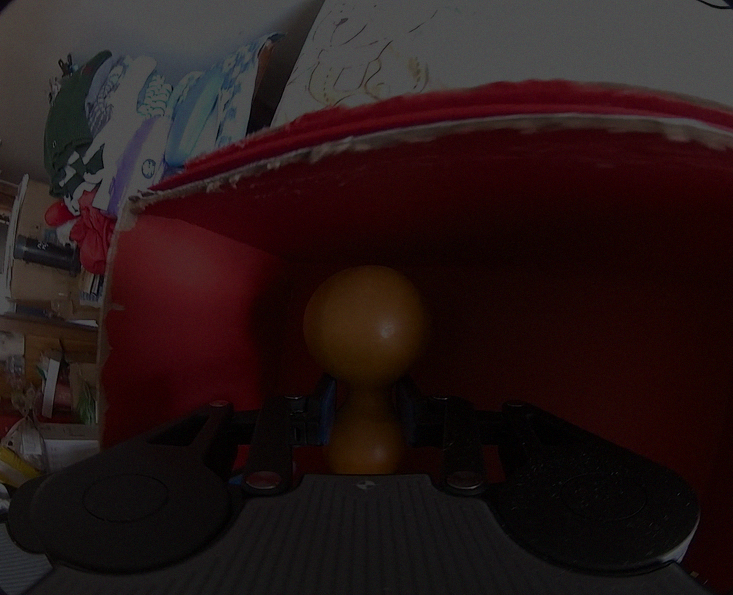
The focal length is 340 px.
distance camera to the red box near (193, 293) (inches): 6.5
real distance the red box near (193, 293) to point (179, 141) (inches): 12.4
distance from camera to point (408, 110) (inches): 2.5
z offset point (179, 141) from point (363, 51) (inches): 4.3
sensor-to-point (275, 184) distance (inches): 3.8
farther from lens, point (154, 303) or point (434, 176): point (154, 303)
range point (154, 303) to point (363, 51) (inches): 10.6
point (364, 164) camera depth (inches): 3.1
